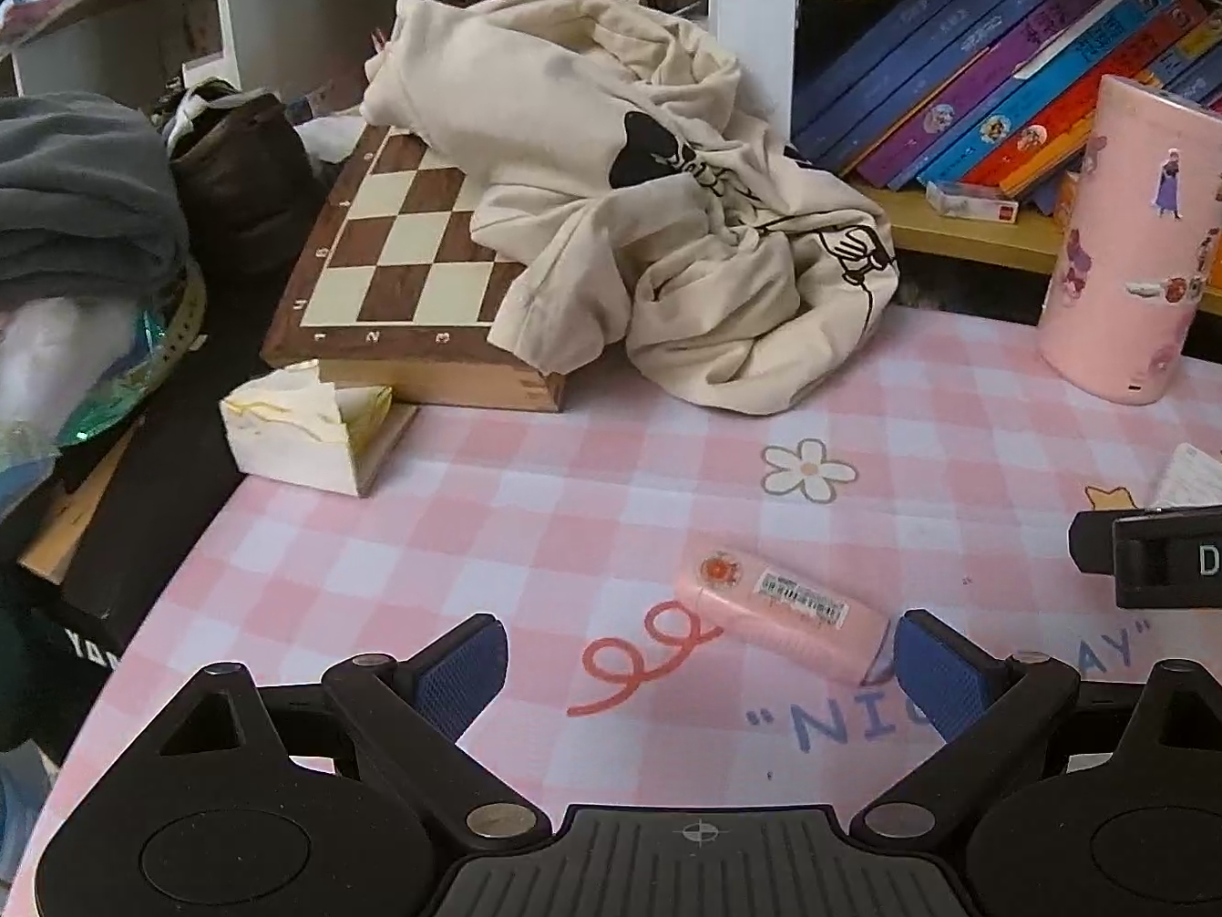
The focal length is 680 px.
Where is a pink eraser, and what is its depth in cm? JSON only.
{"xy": [780, 614], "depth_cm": 20.2}
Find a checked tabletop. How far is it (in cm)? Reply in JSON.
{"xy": [557, 503], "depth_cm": 25.9}
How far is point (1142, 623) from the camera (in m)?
0.21
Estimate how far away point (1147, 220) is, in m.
0.26
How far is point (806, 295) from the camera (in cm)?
33.8
